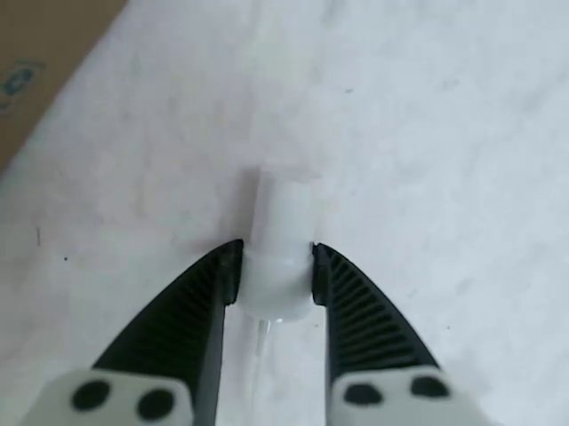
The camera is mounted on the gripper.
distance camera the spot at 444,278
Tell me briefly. The spot at 444,278 is at a depth of 0.145 m.
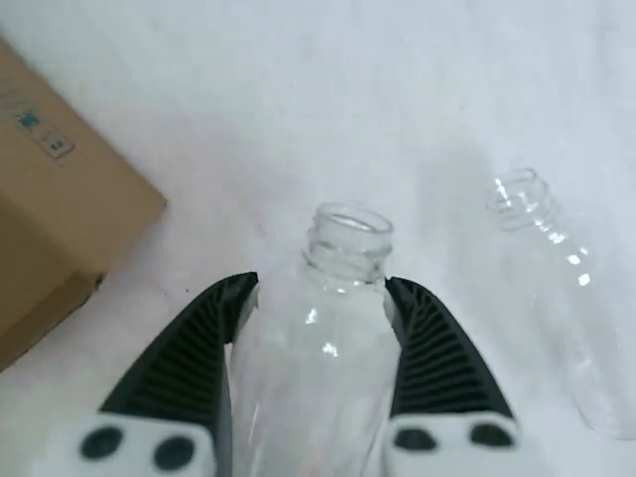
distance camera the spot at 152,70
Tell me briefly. The spot at 152,70 is at a depth of 0.168 m.
